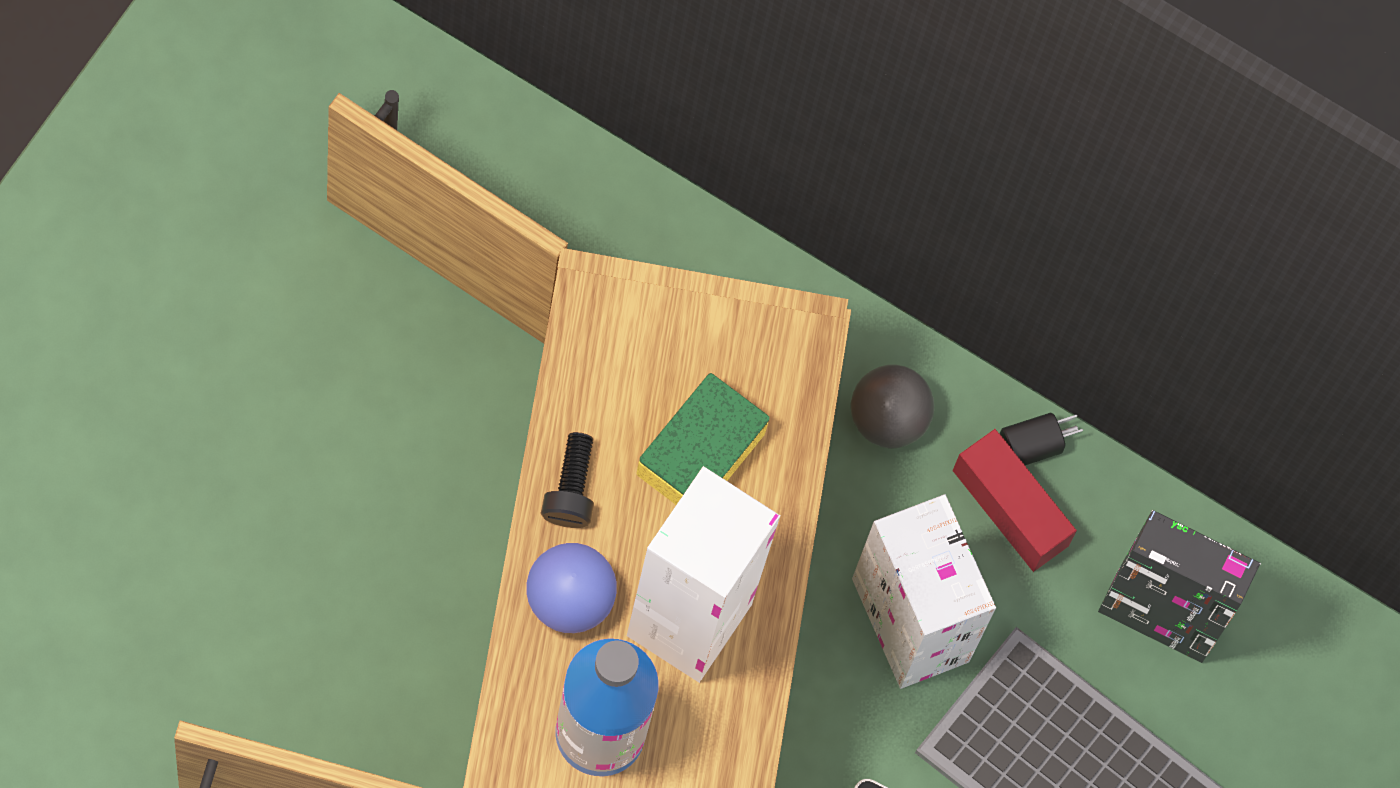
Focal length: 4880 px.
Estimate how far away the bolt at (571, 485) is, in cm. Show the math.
Physical size: about 7.3 cm
Edge pixels: (563, 526), (582, 433)
Size in pixels = sqrt((582 - 563)^2 + (526 - 433)^2) = 95 px
Distance = focal length * physical size / size in pixels = 4880 * 7.3 / 95 = 375.0 cm
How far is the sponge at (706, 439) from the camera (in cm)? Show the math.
Physical size: about 9.5 cm
Edge pixels: (662, 494), (742, 396)
Size in pixels = sqrt((742 - 662)^2 + (494 - 396)^2) = 127 px
Distance = focal length * physical size / size in pixels = 4880 * 9.5 / 127 = 365.0 cm
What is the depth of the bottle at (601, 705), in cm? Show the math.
Physical size: about 6.4 cm
Edge pixels: (562, 696), (650, 718)
Size in pixels = sqrt((650 - 562)^2 + (718 - 696)^2) = 91 px
Distance = focal length * physical size / size in pixels = 4880 * 6.4 / 91 = 343.2 cm
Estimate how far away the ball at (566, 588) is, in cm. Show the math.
Physical size: about 6.6 cm
Edge pixels: (526, 588), (616, 588)
Size in pixels = 616 - 526 = 90 px
Distance = focal length * physical size / size in pixels = 4880 * 6.6 / 90 = 357.9 cm
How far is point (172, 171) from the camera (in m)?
3.933
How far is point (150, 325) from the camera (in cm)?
389.0
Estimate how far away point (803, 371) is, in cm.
370.1
